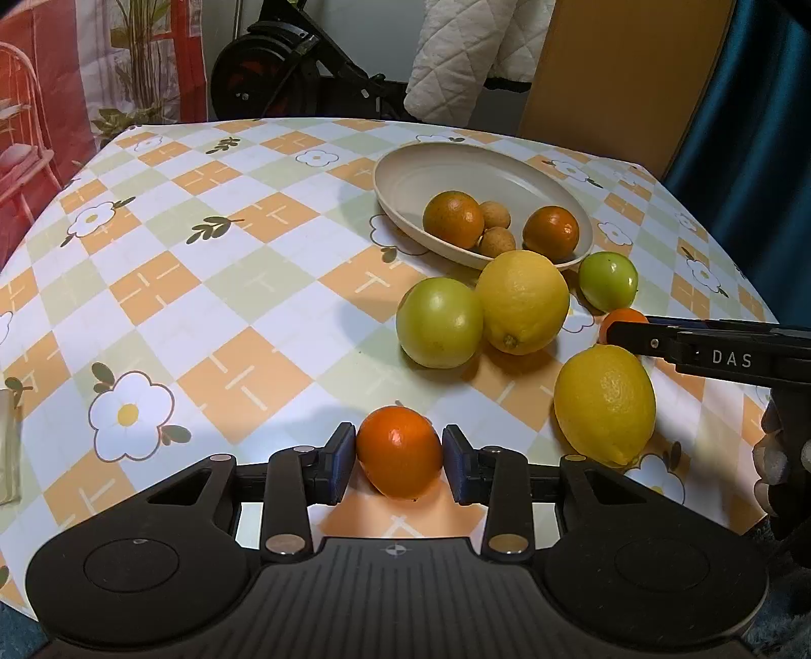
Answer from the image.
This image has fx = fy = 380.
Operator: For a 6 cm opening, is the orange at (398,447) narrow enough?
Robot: yes
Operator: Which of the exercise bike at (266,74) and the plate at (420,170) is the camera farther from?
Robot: The exercise bike, by depth.
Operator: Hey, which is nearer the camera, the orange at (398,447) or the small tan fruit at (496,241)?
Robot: The orange, I think.
